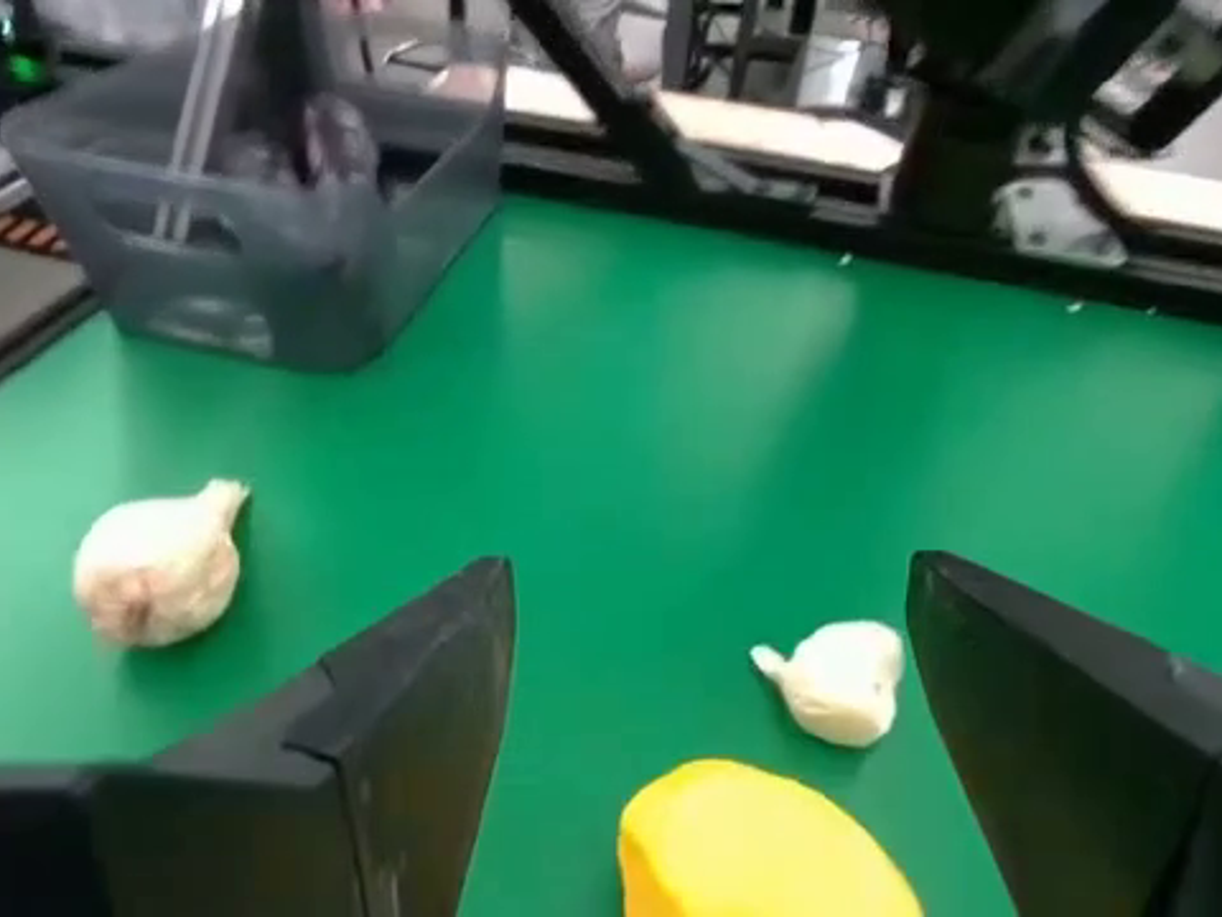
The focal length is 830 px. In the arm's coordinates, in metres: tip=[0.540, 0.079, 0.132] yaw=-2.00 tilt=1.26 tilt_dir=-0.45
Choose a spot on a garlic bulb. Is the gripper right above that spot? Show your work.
Garlic bulb: pixel (841, 686)
Spot straight below the gripper: below the image
Error right in the image: about 0.059 m
Error up in the image: about 0.064 m
Image right, in the arm's axes = (cos(yaw), sin(yaw)) = (cos(-2.00), sin(-2.00)) = (-0.416, -0.909)
Image up, in the arm's axes = (-sin(yaw), cos(yaw)) = (0.909, -0.416)
Move = error right * image right + error up * image up = 0.059 * (-0.416, -0.909) + 0.064 * (0.909, -0.416) = (0.034, -0.080) m
New position = tip + move = (0.540, 0.079) + (0.034, -0.080) = (0.574, -0.001) m
Distance to move = sqrt(0.034^2 + (-0.080)^2) = 0.087 m
Lined up (within 0.02 m)? 0.087 >= 0.02, so no
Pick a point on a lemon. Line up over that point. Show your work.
Lemon: pixel (762, 844)
Spot straight below the gripper: below the image
Error right in the image: about 0.026 m
Error up in the image: about 0.010 m
Image right, in the arm's axes = (cos(yaw), sin(yaw)) = (cos(-2.00), sin(-2.00)) = (-0.416, -0.909)
Image up, in the arm's axes = (-sin(yaw), cos(yaw)) = (0.909, -0.416)
Move = error right * image right + error up * image up = 0.026 * (-0.416, -0.909) + 0.010 * (0.909, -0.416) = (-0.002, -0.028) m
New position = tip + move = (0.540, 0.079) + (-0.002, -0.028) = (0.538, 0.051) m
Distance to move = sqrt((-0.002)^2 + (-0.028)^2) = 0.028 m
Already lined up (within 0.02 m)? 0.028 >= 0.02, so no
